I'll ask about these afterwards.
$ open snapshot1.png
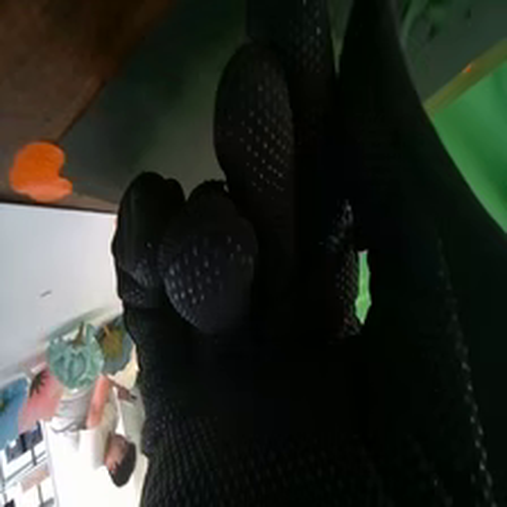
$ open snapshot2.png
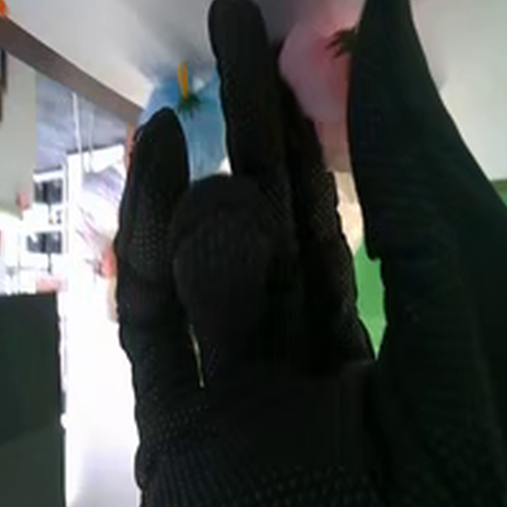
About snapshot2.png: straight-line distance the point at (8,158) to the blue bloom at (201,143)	1.901 metres
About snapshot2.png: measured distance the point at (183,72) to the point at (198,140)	0.021 metres
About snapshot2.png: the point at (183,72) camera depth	0.138 metres
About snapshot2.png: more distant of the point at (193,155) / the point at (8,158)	the point at (8,158)
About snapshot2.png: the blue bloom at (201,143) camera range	0.136 metres
